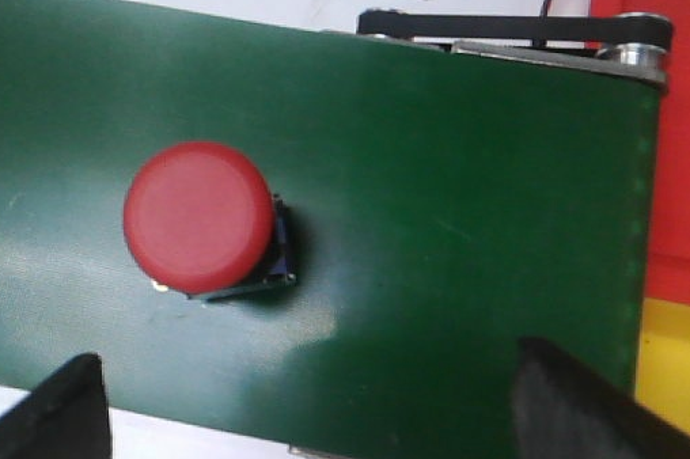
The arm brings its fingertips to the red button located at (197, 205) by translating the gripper 3 centimeters to the left, 2 centimeters up and 6 centimeters forward.
